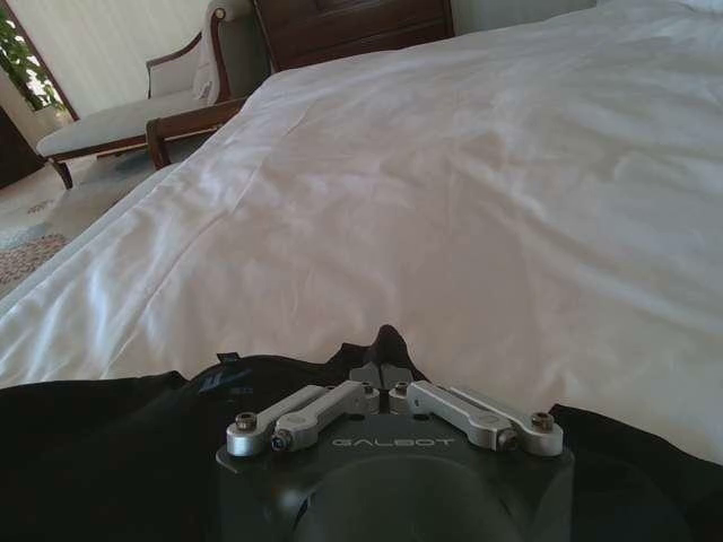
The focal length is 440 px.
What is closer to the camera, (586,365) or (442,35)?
(586,365)

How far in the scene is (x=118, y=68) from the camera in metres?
3.534

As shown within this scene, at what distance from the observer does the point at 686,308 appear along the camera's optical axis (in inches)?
12.99

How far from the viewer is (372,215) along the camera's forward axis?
0.538 m

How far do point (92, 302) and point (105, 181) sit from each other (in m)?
3.306

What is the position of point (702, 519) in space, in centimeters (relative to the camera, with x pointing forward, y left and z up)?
(21.2, -16.6, -12.0)

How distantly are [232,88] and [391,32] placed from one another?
1.044 m

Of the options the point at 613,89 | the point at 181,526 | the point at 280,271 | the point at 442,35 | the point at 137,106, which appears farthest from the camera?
the point at 137,106

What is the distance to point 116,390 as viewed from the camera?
0.343m

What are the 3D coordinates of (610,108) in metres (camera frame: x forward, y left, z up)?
(0.589, -0.339, 0.220)

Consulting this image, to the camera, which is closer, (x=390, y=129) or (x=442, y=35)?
(x=390, y=129)

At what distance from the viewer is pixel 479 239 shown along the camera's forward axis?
454mm

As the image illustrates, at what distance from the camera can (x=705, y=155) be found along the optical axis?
463 mm

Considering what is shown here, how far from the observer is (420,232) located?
48.7cm

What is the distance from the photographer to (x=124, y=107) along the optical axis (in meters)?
3.483

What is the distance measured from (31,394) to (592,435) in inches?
14.37

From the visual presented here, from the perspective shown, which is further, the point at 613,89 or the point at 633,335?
the point at 613,89

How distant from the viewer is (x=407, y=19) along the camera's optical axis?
257.6 cm

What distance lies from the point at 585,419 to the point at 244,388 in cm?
21.8

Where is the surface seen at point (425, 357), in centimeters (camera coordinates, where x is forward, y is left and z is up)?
(35.5, -5.4, -6.8)

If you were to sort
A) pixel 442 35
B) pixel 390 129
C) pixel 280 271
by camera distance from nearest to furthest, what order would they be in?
pixel 280 271 → pixel 390 129 → pixel 442 35

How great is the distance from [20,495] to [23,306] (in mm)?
435

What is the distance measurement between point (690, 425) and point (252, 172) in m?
0.673
